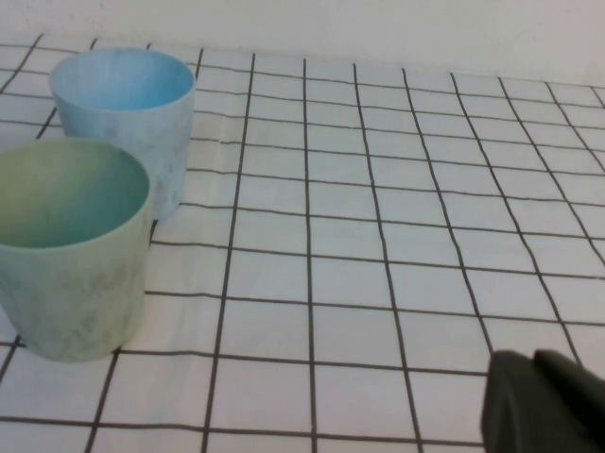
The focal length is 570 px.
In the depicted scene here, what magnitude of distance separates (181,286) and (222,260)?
31 mm

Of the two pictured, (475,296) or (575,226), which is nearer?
(475,296)

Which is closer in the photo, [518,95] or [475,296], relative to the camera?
[475,296]

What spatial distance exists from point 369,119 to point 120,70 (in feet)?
0.711

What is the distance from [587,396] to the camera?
9.5 cm

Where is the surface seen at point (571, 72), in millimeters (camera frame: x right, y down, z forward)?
(274, -169, 585)

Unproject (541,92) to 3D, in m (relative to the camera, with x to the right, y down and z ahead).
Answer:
(0.235, -0.144, 0.564)

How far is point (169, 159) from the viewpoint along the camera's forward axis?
0.326 metres

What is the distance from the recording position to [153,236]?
0.347m

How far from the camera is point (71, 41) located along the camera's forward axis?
523 mm

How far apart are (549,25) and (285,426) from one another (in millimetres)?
478

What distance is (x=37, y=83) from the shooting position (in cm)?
46.4

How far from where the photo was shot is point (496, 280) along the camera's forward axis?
1.164 feet

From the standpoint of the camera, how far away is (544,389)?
98 millimetres

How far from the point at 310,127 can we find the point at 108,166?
225 mm

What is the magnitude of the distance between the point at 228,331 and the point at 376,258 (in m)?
0.109

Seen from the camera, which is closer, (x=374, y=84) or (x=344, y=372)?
(x=344, y=372)

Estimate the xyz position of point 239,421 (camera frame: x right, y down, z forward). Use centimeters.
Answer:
(-2.8, 8.4, 26.3)

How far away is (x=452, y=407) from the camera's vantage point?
282mm

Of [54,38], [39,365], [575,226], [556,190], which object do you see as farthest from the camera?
[54,38]

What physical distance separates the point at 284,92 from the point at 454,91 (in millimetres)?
166

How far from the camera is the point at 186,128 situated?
327mm

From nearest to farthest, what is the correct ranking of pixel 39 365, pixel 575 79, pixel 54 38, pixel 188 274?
pixel 39 365, pixel 188 274, pixel 54 38, pixel 575 79
